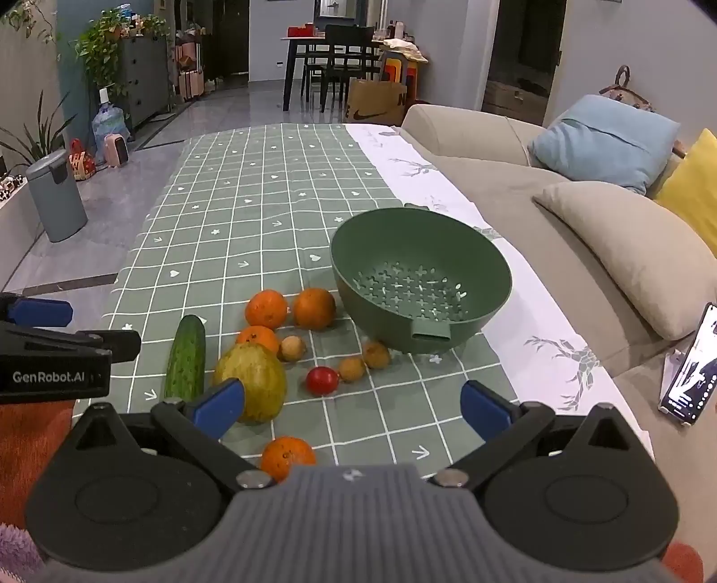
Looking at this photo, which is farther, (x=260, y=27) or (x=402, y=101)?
(x=260, y=27)

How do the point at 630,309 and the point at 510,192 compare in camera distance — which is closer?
the point at 630,309

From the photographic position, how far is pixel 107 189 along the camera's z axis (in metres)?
1.515

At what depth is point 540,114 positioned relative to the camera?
9.178 feet

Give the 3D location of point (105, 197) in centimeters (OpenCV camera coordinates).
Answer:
(-139.0, -58.4, 143.0)

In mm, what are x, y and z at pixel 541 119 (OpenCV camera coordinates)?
(2025, -1976, 2829)

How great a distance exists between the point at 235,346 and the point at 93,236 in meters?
1.448

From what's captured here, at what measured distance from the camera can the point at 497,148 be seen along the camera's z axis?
0.903 meters

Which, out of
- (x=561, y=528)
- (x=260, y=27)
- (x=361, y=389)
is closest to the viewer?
(x=561, y=528)

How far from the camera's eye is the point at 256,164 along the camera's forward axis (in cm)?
68.3

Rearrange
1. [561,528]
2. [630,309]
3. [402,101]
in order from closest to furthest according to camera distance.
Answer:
[561,528] < [630,309] < [402,101]

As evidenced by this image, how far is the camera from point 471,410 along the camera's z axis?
0.403ft

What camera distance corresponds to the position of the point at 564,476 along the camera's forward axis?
50mm

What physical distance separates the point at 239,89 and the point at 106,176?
9.879ft

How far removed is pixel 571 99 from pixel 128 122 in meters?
3.481

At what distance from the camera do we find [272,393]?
0.255 m

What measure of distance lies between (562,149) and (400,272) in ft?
2.758

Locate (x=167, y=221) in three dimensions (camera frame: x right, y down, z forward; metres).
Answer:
(-0.319, -0.138, 0.501)

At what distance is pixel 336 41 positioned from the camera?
227.2 cm

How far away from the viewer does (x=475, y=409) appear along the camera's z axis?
119 mm

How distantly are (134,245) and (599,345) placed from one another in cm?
71.9

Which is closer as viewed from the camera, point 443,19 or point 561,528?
point 561,528

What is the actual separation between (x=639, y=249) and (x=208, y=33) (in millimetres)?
6015
